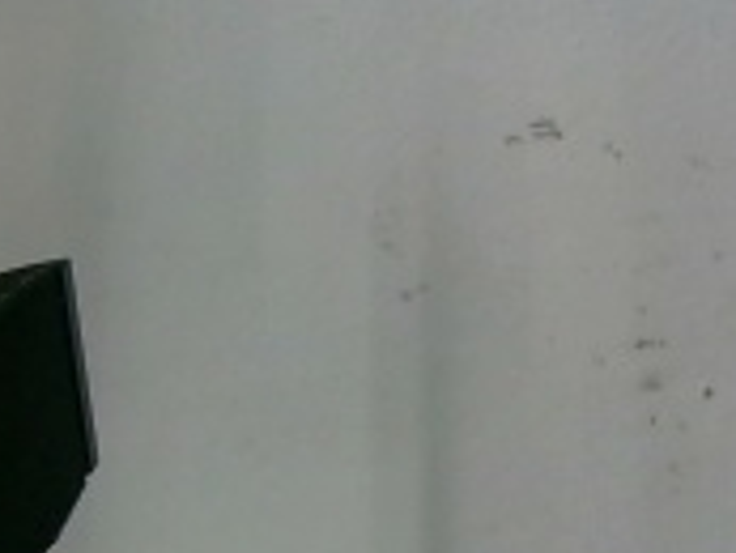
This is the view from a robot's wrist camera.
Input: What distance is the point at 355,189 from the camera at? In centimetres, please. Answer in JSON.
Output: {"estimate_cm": 25.4}
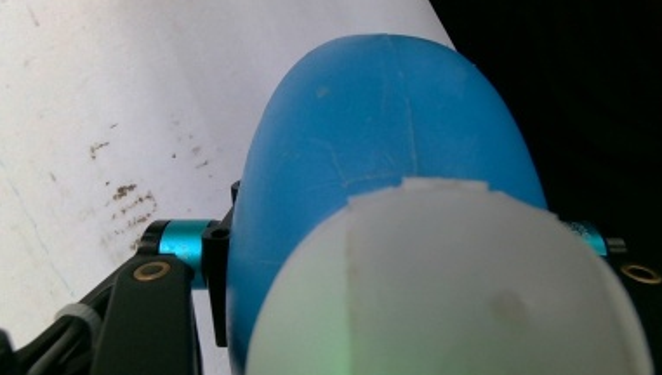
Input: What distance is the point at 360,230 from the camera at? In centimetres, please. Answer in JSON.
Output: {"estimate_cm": 7.0}
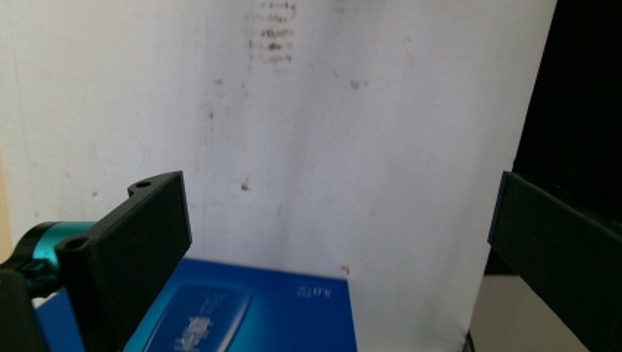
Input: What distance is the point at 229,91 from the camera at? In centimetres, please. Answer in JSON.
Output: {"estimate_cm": 29.5}
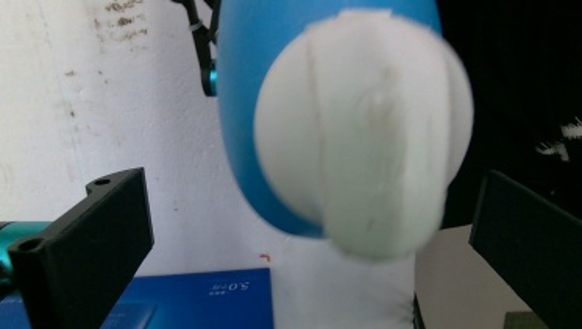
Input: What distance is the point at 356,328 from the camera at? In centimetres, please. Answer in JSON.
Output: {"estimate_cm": 34.1}
